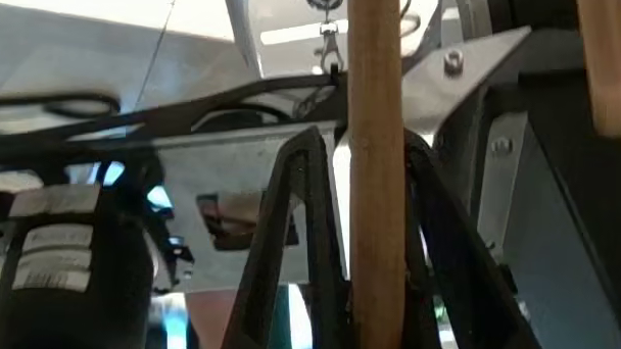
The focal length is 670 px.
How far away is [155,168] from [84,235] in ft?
0.170

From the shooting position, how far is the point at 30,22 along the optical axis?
1072mm

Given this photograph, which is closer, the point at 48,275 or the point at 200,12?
the point at 48,275

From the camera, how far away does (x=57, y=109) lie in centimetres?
127.7

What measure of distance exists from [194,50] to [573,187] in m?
0.973

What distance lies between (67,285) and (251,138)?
12.1cm

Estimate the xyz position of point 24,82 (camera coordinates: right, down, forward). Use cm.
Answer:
(-53.8, -17.3, 121.5)

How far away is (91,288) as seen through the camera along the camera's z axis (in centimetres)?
33.8

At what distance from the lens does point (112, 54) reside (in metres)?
1.170

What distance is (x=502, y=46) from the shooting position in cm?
35.5

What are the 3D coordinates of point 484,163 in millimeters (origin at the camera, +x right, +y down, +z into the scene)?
(92, -6, 359)

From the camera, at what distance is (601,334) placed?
274 mm

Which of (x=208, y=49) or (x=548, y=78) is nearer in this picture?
(x=548, y=78)

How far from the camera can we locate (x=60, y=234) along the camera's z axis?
35.0 cm

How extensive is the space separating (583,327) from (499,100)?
11.5 cm

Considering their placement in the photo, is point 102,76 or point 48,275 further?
point 102,76

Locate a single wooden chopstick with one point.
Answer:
[376,144]

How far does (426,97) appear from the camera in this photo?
343 millimetres
